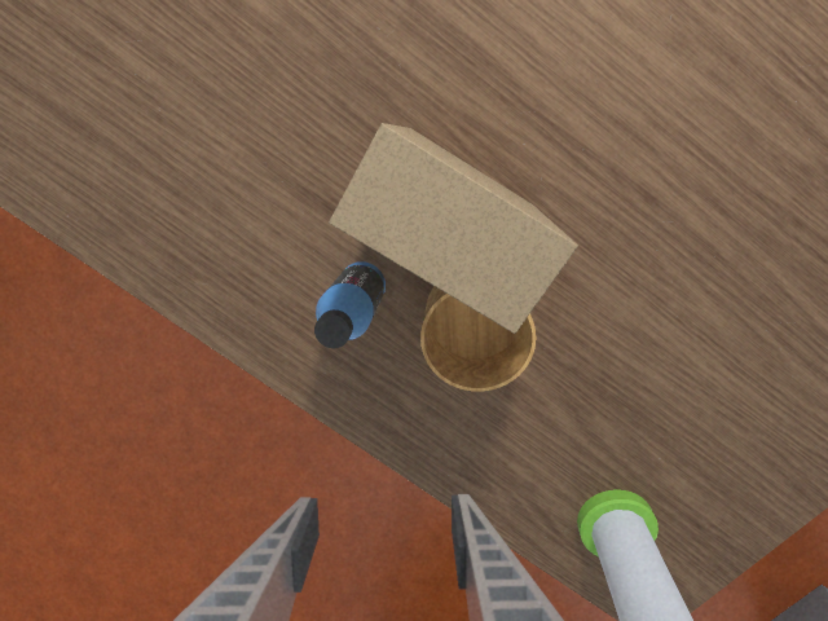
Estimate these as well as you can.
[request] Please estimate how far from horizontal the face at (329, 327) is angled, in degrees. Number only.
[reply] 0
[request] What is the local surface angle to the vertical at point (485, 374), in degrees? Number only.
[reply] 0
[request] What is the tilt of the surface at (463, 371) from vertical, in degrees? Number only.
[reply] 0
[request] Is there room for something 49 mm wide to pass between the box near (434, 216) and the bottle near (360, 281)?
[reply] yes
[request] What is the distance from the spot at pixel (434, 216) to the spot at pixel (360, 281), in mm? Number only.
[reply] 177
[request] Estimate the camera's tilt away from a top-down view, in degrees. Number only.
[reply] 19
